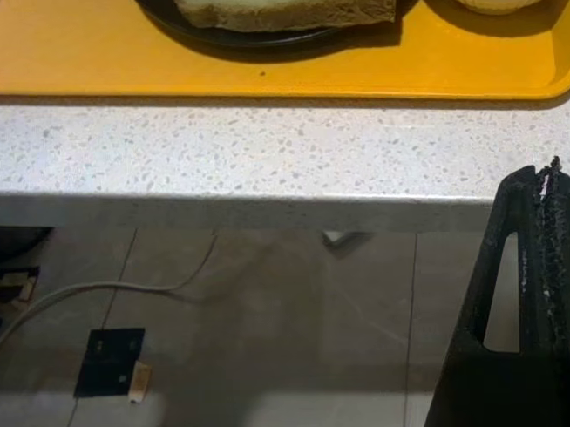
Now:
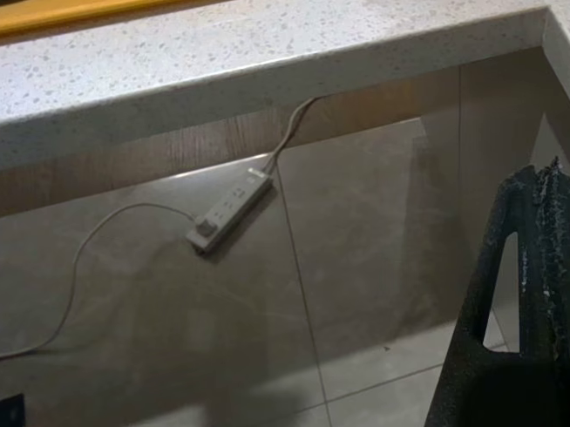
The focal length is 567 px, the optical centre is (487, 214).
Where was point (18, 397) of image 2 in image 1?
[140, 331]
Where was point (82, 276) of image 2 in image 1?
[221, 234]
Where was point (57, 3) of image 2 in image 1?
[325, 76]
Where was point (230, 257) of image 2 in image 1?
[353, 257]
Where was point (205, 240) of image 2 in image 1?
[336, 235]
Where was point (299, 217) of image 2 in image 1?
[428, 236]
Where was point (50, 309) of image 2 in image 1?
[187, 257]
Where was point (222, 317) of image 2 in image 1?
[331, 314]
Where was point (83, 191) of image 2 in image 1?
hidden
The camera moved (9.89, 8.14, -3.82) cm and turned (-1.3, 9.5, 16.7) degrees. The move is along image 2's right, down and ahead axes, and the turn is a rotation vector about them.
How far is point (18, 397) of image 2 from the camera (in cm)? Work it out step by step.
Same point in image 1: (140, 331)
Lens distortion: too large to triangulate
Depth by eye ~ 102.2 cm
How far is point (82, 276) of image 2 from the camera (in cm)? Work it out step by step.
Same point in image 1: (221, 234)
Lens distortion: too large to triangulate
Depth by eye ~ 114.6 cm
